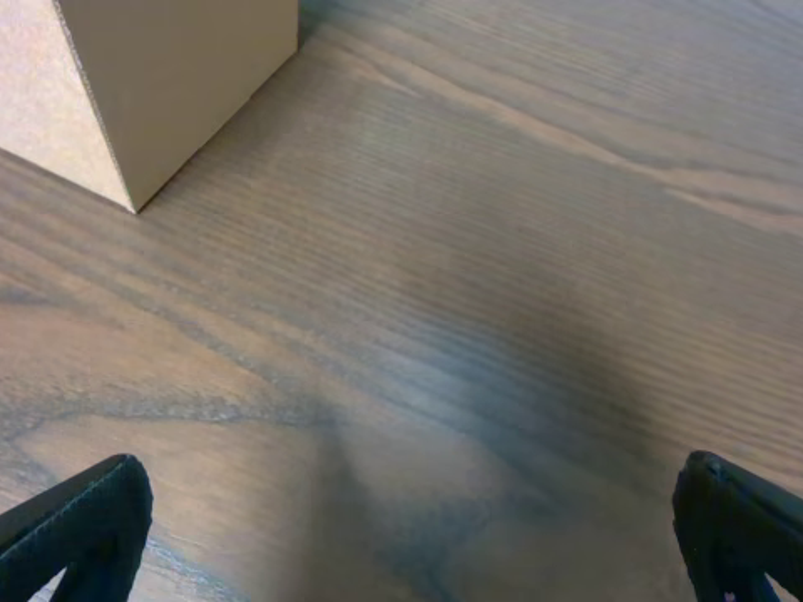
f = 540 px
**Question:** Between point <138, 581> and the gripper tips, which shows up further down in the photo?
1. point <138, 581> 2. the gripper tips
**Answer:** 1. point <138, 581>

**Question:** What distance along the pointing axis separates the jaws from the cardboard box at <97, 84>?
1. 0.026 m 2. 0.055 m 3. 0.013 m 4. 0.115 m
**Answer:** 4. 0.115 m

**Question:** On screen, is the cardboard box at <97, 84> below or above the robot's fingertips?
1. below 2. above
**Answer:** 2. above

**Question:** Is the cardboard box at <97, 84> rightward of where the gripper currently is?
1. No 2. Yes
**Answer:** 1. No

